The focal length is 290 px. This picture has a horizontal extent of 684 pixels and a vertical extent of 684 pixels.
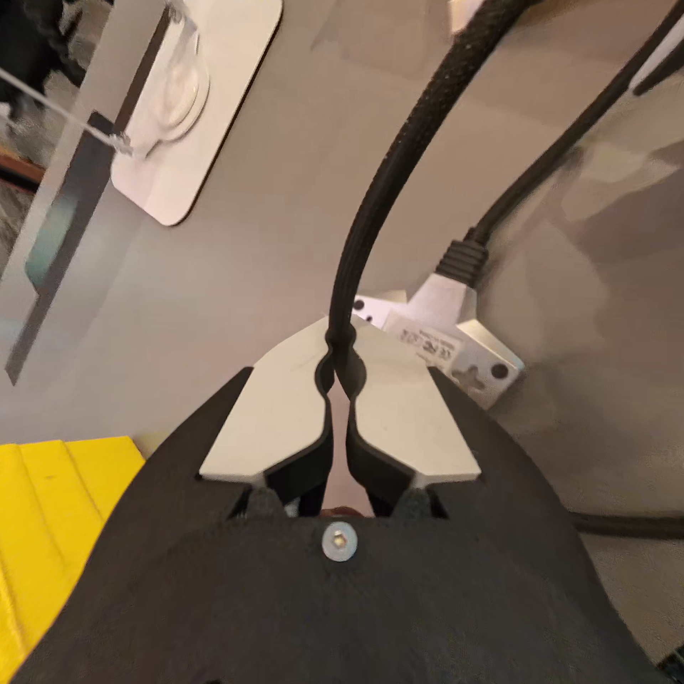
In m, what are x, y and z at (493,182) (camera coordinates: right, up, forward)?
(0.085, 0.089, 0.161)

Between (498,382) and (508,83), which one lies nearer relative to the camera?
(498,382)

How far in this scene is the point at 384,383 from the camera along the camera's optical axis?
3.44 inches

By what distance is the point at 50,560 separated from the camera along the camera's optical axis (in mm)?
164

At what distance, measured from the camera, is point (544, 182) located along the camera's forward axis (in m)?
0.150

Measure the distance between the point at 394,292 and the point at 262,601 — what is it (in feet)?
0.521

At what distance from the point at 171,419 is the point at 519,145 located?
32.3 cm

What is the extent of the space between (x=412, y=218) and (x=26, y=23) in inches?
69.19

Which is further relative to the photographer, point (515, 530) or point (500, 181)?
point (500, 181)

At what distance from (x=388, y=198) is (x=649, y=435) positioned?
0.153 m

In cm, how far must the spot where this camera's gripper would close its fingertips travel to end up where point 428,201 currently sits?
9.9

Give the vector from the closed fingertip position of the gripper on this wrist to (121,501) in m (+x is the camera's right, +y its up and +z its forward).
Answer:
(-0.045, -0.043, -0.084)

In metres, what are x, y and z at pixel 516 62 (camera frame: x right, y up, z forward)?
(0.098, 0.158, 0.162)

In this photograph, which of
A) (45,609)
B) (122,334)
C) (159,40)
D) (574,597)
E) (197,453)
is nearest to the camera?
(574,597)

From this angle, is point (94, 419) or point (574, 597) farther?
point (94, 419)

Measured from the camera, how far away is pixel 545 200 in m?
0.149

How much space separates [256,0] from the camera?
25.6cm

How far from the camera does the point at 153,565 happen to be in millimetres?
46

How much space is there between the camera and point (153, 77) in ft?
1.043

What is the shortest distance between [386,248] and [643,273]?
4.92 inches

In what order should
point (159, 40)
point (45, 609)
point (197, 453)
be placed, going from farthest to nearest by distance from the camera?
point (159, 40) > point (45, 609) > point (197, 453)

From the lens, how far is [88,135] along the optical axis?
1.258ft

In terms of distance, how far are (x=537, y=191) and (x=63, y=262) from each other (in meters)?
0.522

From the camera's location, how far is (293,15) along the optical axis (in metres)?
0.240

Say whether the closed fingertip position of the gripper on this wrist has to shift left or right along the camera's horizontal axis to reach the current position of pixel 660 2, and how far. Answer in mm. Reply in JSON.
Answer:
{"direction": "right", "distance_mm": 151}

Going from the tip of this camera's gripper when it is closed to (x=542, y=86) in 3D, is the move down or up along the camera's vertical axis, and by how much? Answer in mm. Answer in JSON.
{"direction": "up", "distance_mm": 127}

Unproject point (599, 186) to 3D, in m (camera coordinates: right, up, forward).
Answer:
(0.126, 0.076, 0.140)
